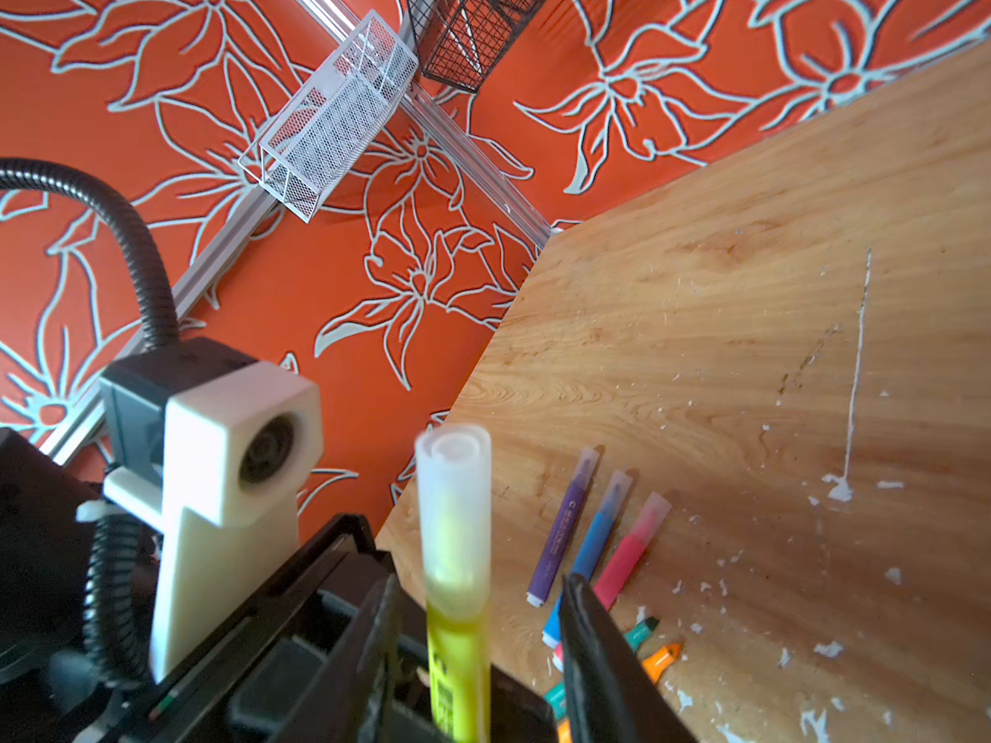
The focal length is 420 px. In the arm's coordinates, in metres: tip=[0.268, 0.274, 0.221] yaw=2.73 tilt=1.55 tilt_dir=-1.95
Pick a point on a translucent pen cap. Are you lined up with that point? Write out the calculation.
Translucent pen cap: pixel (464, 483)
Going straight down, the gripper lands at: (476, 597)
Offset right in the image ≈ 0.020 m (measured in the arm's xy plane; from this camera angle, the point appears left of the landing spot)
Offset up in the image ≈ 0.003 m
Image right, in the arm's axes = (cos(yaw), sin(yaw)) = (cos(2.73), sin(2.73)) = (-0.916, 0.400)
Image up, in the arm's axes = (-sin(yaw), cos(yaw)) = (-0.400, -0.916)
Move = offset right · image right + offset up · image up = 0.020 · (-0.916, 0.400) + 0.003 · (-0.400, -0.916) = (-0.020, 0.005) m
New position = tip + move = (0.268, 0.274) + (-0.020, 0.005) = (0.248, 0.279) m
Length of the move = √((-0.020)² + 0.005²) = 0.021 m
Lined up (within 0.02 m)? 0.021 ≥ 0.02, so no
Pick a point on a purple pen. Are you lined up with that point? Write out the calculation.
Purple pen: pixel (575, 496)
Going straight down, the gripper lands at: (476, 597)
Offset right in the image ≈ -0.083 m (measured in the arm's xy plane; from this camera angle, the point appears right of the landing spot)
Offset up in the image ≈ 0.209 m
Image right, in the arm's axes = (cos(yaw), sin(yaw)) = (cos(2.73), sin(2.73)) = (-0.916, 0.400)
Image up, in the arm's axes = (-sin(yaw), cos(yaw)) = (-0.400, -0.916)
Move = offset right · image right + offset up · image up = -0.083 · (-0.916, 0.400) + 0.209 · (-0.400, -0.916) = (-0.008, -0.225) m
New position = tip + move = (0.268, 0.274) + (-0.008, -0.225) = (0.260, 0.049) m
Length of the move = √((-0.008)² + (-0.225)²) = 0.225 m
Lined up (within 0.02 m)? 0.225 ≥ 0.02, so no
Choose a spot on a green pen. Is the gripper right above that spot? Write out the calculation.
Green pen: pixel (641, 633)
Going straight down, the gripper lands at: (476, 597)
Offset right in the image ≈ -0.064 m (measured in the arm's xy plane; from this camera angle, the point appears right of the landing spot)
Offset up in the image ≈ 0.092 m (measured in the arm's xy plane; from this camera angle, the point appears below the landing spot)
Image right, in the arm's axes = (cos(yaw), sin(yaw)) = (cos(2.73), sin(2.73)) = (-0.916, 0.400)
Image up, in the arm's axes = (-sin(yaw), cos(yaw)) = (-0.400, -0.916)
Move = offset right · image right + offset up · image up = -0.064 · (-0.916, 0.400) + 0.092 · (-0.400, -0.916) = (0.022, -0.110) m
New position = tip + move = (0.268, 0.274) + (0.022, -0.110) = (0.290, 0.164) m
Length of the move = √(0.022² + (-0.110)²) = 0.112 m
Lined up (within 0.02 m)? 0.112 ≥ 0.02, so no
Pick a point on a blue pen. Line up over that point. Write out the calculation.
Blue pen: pixel (596, 540)
Going straight down, the gripper lands at: (476, 597)
Offset right in the image ≈ -0.074 m (measured in the arm's xy plane; from this camera angle, the point appears right of the landing spot)
Offset up in the image ≈ 0.161 m
Image right, in the arm's axes = (cos(yaw), sin(yaw)) = (cos(2.73), sin(2.73)) = (-0.916, 0.400)
Image up, in the arm's axes = (-sin(yaw), cos(yaw)) = (-0.400, -0.916)
Move = offset right · image right + offset up · image up = -0.074 · (-0.916, 0.400) + 0.161 · (-0.400, -0.916) = (0.003, -0.177) m
New position = tip + move = (0.268, 0.274) + (0.003, -0.177) = (0.271, 0.097) m
Length of the move = √(0.003² + (-0.177)²) = 0.177 m
Lined up before moving (within 0.02 m)? 0.177 ≥ 0.02, so no
